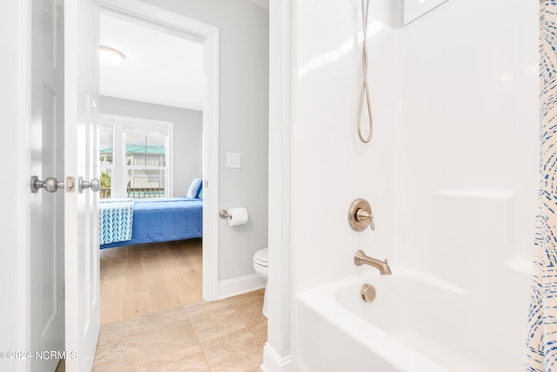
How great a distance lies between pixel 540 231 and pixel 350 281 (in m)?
0.85

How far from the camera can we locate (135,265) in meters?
2.62

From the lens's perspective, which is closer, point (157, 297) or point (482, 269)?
point (482, 269)

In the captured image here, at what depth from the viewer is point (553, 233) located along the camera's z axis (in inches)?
12.9

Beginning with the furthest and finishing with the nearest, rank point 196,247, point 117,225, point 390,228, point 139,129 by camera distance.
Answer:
point 139,129 → point 196,247 → point 117,225 → point 390,228

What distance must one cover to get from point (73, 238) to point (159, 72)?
348 centimetres

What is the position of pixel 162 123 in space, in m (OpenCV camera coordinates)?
(-2.45, -1.32, 5.14)

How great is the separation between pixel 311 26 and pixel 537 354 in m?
1.18

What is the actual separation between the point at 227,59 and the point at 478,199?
185 cm

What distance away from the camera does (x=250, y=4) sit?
2.03 metres

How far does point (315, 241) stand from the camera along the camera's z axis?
42.4 inches

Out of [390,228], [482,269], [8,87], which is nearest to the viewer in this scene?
[8,87]

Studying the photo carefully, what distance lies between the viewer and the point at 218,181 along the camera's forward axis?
6.15ft

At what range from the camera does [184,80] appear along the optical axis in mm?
3844

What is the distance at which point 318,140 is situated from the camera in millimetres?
1080

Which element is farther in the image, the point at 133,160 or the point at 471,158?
the point at 133,160

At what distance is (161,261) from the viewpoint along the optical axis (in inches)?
108

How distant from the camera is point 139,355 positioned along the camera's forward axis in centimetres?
128

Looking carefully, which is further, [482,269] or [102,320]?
[102,320]

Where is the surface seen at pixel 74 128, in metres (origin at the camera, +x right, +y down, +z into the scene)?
(-0.68, -0.19, 0.81)

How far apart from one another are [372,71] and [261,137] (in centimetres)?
107

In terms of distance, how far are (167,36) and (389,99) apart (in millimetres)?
2512

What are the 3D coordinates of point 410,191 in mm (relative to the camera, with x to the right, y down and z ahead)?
(721, 29, 1337)
